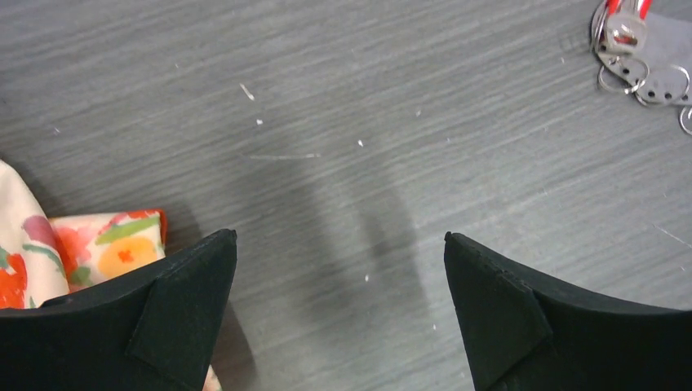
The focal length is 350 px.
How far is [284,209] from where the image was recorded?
0.186 metres

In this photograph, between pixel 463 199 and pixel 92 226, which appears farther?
pixel 463 199

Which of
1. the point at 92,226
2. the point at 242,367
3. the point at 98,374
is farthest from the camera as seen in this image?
the point at 242,367

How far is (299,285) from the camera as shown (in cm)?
18.4

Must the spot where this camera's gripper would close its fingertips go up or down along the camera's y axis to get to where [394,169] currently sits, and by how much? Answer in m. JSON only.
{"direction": "up", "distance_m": 0.033}

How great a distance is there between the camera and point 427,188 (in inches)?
7.56

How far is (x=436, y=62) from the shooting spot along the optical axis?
19.7 centimetres

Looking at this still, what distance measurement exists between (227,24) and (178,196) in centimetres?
9.7

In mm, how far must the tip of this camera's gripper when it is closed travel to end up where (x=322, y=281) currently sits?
45

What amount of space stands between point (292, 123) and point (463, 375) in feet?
0.534

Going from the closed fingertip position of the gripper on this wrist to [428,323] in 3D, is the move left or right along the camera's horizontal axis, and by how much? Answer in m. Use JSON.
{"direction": "right", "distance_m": 0.047}

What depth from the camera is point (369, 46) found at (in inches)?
7.70

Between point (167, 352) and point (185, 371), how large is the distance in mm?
14

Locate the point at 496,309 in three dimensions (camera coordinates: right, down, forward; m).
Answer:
(0.043, 0.032, 0.100)

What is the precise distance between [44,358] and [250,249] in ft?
0.421

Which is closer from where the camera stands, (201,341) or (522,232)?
(201,341)

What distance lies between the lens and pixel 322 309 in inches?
7.25

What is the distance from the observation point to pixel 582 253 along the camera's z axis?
7.67 inches

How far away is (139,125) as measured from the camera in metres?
0.185

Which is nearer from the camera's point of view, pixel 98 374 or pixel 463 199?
pixel 98 374

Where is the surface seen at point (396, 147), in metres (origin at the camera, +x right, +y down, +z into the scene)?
(0.028, -0.028, 0.193)

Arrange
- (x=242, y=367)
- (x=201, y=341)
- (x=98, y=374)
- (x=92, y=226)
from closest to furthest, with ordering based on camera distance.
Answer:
(x=98, y=374) < (x=201, y=341) < (x=92, y=226) < (x=242, y=367)

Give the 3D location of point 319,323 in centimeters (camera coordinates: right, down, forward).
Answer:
(-1.4, 6.6, 18.3)

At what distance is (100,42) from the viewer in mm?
187

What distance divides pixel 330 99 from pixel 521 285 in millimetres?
139

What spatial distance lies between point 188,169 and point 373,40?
12.3 cm

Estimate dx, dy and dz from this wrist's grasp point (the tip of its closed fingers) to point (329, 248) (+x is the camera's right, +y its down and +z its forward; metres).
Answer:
(-0.006, 0.009, 0.037)
